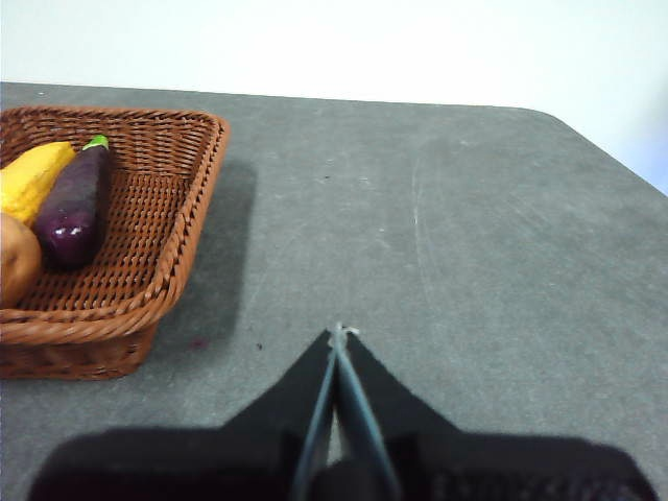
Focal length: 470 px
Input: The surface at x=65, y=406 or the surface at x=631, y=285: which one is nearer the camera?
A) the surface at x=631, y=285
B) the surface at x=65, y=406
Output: B
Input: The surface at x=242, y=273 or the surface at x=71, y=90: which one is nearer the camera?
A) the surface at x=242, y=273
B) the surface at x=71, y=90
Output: A
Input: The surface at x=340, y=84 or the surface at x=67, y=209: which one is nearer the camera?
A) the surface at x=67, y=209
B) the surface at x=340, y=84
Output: A
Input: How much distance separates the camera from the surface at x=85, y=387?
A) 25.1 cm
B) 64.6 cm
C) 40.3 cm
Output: A
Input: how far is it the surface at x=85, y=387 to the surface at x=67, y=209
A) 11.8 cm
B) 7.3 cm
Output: A
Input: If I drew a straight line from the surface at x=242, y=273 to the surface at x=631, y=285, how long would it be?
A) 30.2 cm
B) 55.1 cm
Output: A
